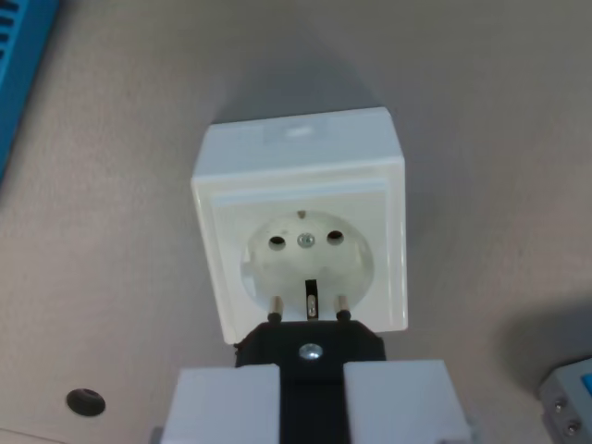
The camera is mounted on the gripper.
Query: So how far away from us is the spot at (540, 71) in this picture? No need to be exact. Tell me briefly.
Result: Close to 19 cm.
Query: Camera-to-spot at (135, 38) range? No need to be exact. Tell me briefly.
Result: I'd say 18 cm.
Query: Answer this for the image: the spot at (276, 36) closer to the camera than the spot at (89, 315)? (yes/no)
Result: Yes.
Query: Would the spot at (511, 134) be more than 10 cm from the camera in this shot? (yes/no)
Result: Yes.
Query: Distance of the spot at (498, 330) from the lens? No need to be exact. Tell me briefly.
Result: Around 24 cm.
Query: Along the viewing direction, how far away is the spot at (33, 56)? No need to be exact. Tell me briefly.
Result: 18 cm, roughly.
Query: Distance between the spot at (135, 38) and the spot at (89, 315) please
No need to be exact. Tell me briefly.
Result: Approximately 12 cm.
